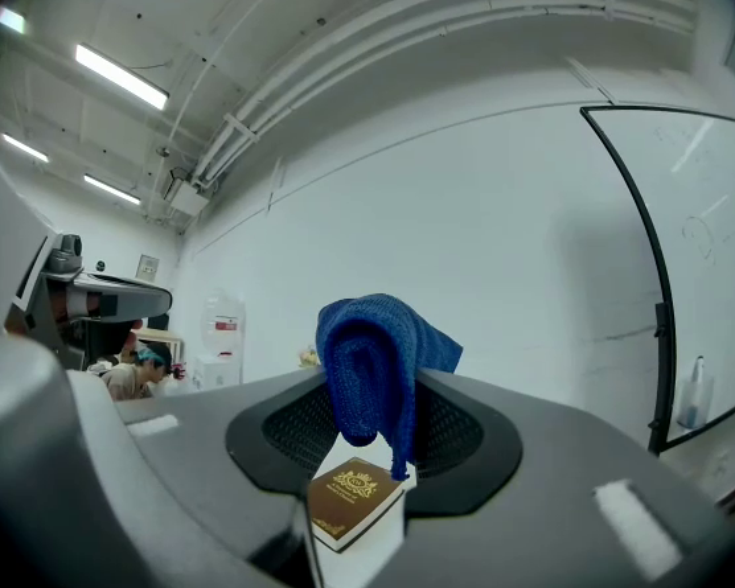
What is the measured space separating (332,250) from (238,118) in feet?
4.980

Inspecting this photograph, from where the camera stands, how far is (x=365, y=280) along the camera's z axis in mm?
896

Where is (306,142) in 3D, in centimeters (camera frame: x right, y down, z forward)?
(-58.5, -138.1, 148.9)

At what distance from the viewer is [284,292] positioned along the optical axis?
1.187m

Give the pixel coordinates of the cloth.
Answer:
(369, 370)

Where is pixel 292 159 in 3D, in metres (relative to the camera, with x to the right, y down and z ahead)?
(-0.705, -1.223, 1.534)

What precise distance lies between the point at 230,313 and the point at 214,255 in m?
1.298

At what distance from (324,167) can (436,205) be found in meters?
0.927

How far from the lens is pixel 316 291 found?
104.4 cm

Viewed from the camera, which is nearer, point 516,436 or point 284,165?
point 516,436

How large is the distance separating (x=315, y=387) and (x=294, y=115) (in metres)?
2.880

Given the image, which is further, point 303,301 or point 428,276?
point 303,301

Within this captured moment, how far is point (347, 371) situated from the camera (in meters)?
0.096

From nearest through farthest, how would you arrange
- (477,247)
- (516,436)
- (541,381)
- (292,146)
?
(516,436), (541,381), (477,247), (292,146)

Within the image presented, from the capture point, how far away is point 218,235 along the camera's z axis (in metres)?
2.122

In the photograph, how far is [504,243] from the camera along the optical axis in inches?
23.98

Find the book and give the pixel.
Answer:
(354,500)

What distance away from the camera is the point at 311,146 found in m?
1.419

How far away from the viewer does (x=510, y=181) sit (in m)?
0.609
